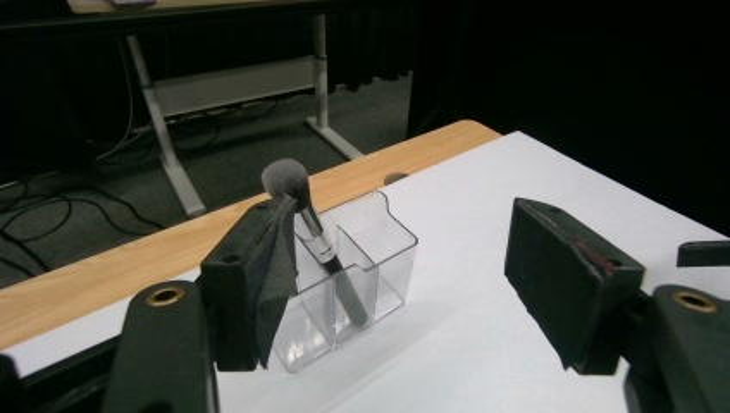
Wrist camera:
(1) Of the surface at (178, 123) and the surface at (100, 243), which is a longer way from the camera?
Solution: the surface at (178, 123)
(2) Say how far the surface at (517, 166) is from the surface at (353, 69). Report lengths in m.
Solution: approximately 1.99m
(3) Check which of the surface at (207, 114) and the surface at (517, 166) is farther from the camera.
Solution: the surface at (207, 114)
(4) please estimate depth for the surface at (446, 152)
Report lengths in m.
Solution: approximately 0.61m
